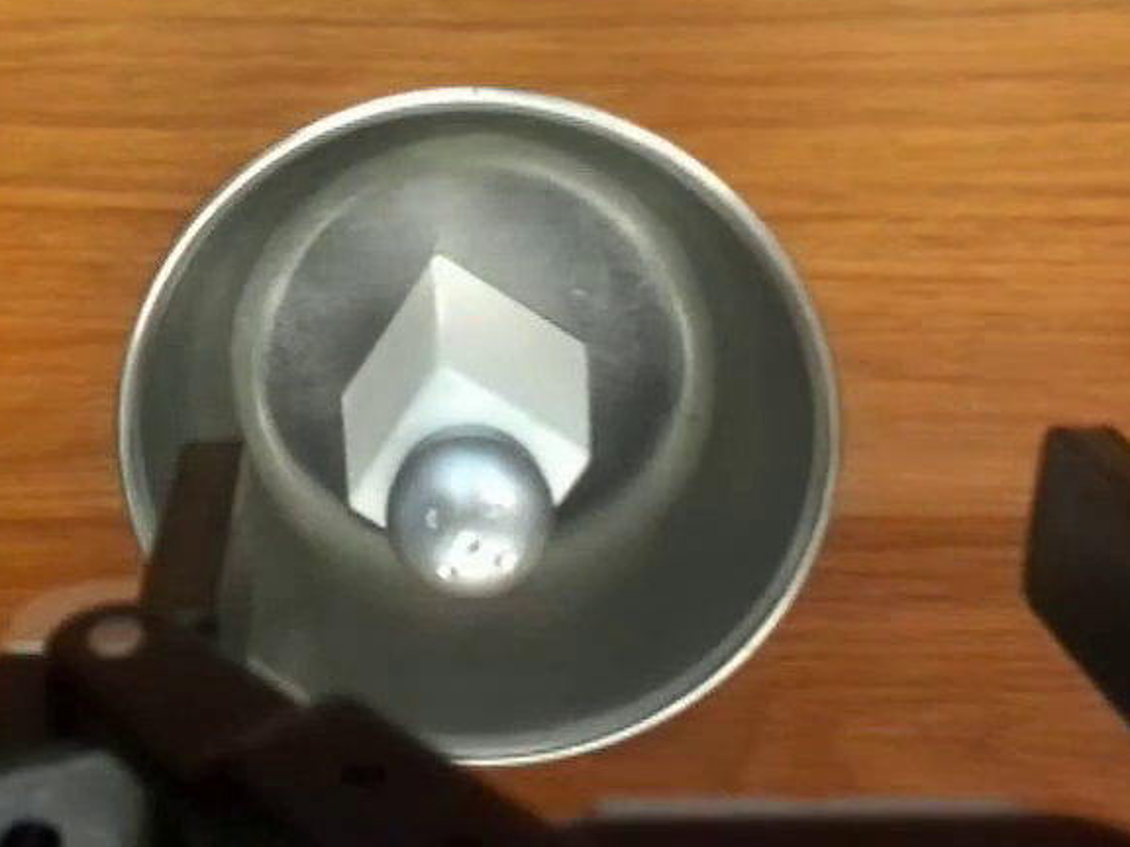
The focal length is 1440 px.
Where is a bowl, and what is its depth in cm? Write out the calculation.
Location: (748, 489)
Endpoints: (160, 268), (811, 563)
Span in pixels = √((811 − 160)² + (563 − 268)²) = 715 px
Real span ≈ 11.8 cm
Distance = focal length × real span / span in pixels = 1440 × 11.8 / 715 = 23.8 cm
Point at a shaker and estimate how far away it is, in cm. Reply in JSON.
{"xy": [507, 355], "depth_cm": 26.5}
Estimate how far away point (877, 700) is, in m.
0.303
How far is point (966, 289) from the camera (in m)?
0.277
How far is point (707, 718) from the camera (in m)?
0.307
